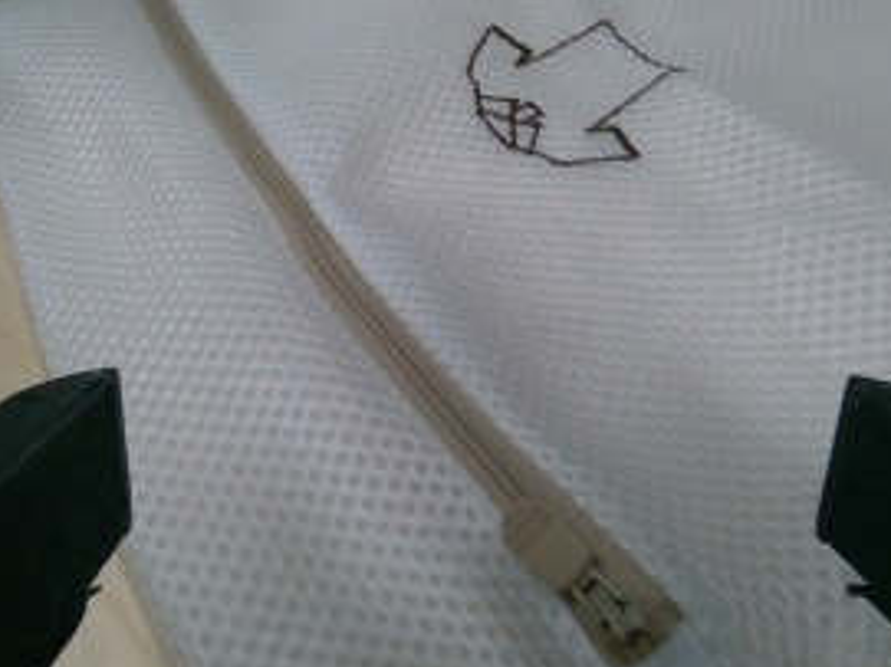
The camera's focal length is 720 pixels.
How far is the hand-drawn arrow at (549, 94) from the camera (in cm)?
21.1
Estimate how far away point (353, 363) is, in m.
0.17
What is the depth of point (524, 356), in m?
0.16
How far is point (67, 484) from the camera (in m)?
0.07
